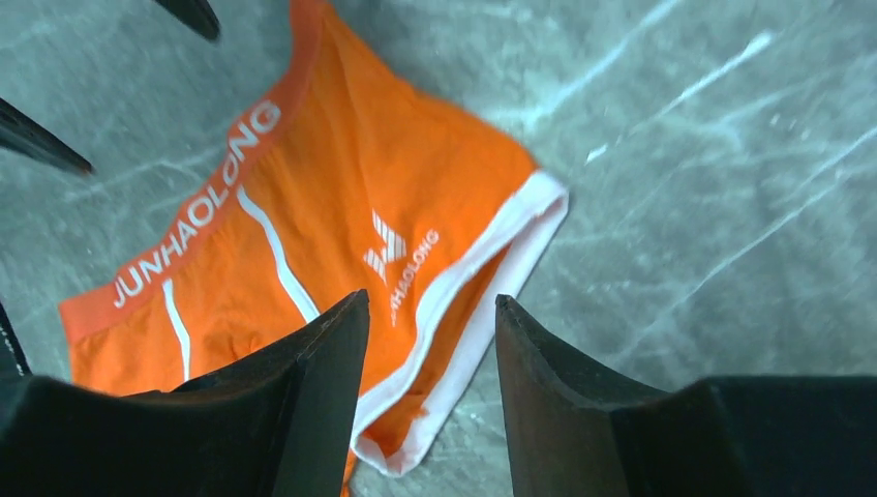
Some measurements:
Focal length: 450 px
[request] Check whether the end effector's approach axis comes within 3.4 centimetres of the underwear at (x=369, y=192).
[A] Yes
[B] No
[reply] B
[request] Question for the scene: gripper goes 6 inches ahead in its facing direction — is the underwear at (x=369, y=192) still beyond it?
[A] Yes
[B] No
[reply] B
